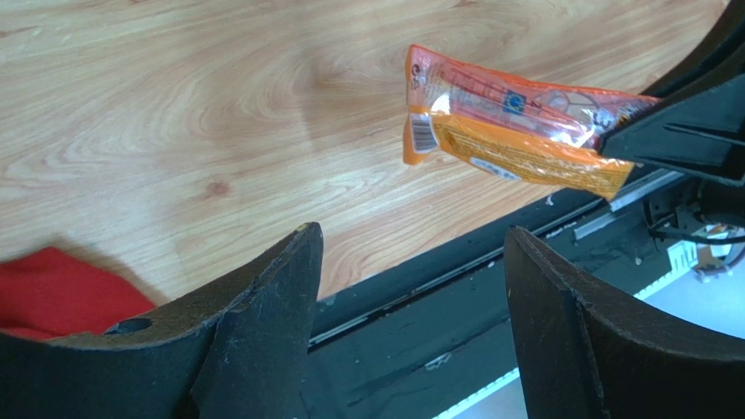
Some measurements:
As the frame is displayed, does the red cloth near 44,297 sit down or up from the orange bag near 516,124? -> down
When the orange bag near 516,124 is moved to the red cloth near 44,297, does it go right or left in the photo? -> left
